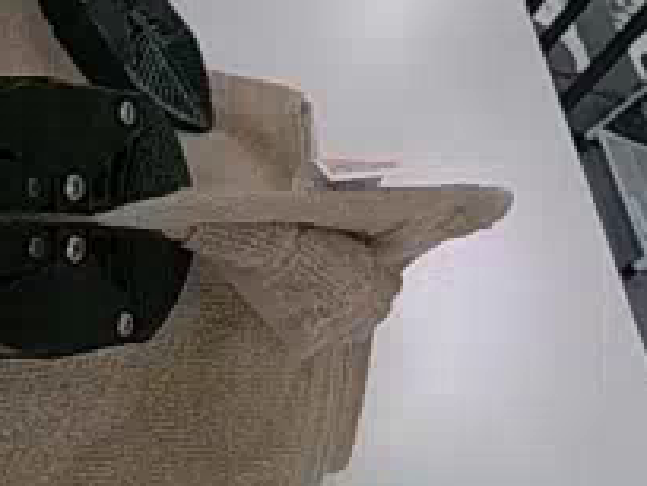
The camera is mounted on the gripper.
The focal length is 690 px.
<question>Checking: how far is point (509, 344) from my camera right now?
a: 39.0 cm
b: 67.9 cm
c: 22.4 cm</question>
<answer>a</answer>
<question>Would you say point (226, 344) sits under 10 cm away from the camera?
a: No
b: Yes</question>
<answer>a</answer>
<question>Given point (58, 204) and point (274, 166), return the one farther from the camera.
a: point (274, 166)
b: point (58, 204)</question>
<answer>a</answer>
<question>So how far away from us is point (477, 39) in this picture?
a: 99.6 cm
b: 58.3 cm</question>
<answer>b</answer>
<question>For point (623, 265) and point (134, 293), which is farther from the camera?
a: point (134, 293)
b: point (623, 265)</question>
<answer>b</answer>
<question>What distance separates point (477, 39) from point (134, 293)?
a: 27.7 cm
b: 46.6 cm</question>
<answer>b</answer>
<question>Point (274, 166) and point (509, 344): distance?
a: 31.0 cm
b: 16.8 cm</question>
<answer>b</answer>
